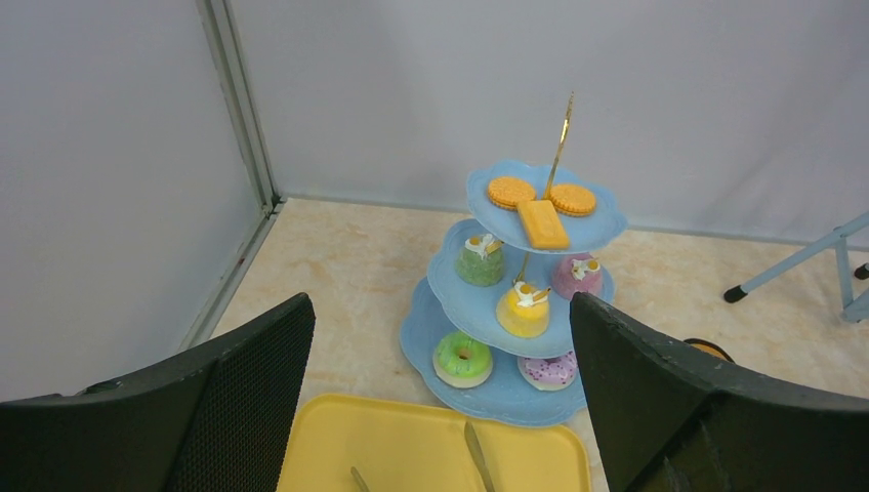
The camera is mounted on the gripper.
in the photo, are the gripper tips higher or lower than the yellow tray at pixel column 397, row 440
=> higher
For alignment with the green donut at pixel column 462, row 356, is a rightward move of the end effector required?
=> yep
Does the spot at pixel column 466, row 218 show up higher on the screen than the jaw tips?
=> yep
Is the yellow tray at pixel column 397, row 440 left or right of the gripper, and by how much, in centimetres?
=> left: 4.7 centimetres
